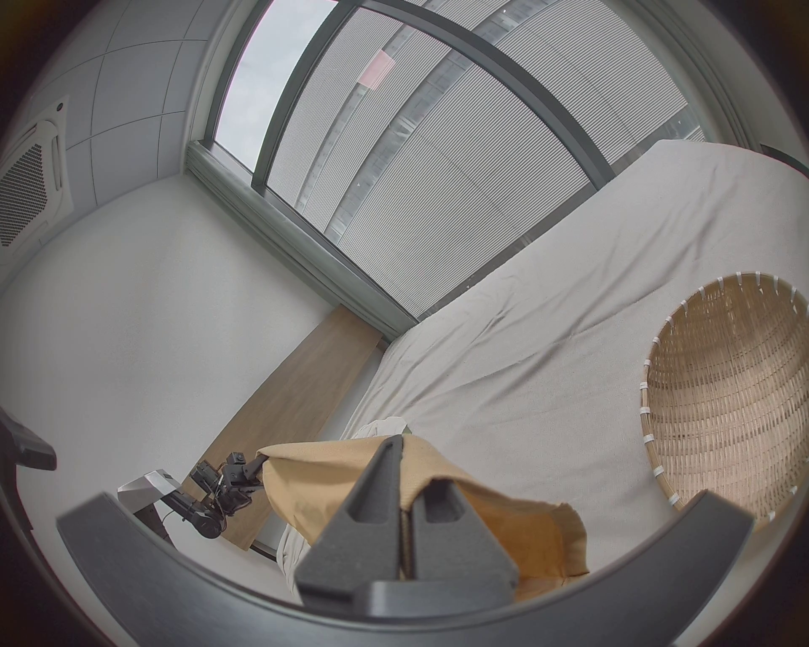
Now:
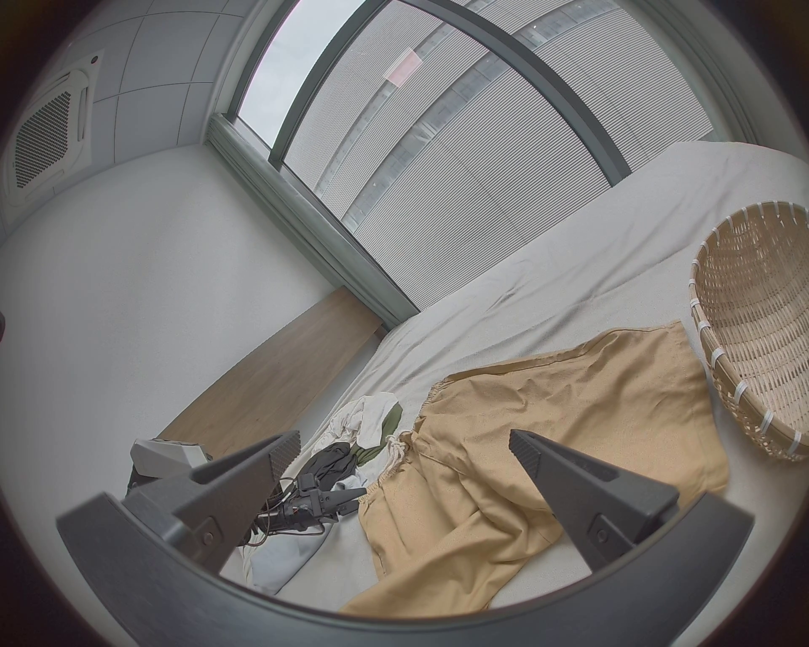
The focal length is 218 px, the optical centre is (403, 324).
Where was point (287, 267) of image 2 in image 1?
[284, 292]
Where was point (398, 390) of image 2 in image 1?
[405, 413]
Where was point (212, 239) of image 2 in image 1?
[207, 273]
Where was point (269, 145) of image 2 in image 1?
[251, 170]
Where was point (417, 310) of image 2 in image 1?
[415, 321]
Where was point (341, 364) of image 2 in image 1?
[348, 382]
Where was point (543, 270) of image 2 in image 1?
[530, 293]
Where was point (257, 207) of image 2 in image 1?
[246, 233]
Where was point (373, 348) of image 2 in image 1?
[376, 361]
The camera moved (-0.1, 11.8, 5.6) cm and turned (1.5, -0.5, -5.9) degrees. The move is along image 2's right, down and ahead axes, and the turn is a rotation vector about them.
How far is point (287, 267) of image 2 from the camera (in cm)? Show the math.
Same point in image 1: (284, 292)
Lens distortion: too large to triangulate
Depth by eye ≈ 132.9 cm
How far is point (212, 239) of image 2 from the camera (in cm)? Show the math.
Same point in image 1: (207, 273)
Lens distortion: too large to triangulate
Depth by eye ≈ 104.6 cm
